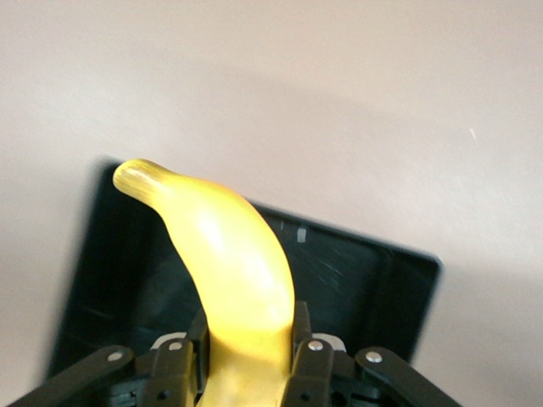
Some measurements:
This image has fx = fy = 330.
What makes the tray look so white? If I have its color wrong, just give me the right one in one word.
Black

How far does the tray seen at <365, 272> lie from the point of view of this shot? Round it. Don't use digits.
thirty-eight centimetres

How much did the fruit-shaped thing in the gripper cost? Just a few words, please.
Can't tell from the photo

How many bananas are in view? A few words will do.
Just one

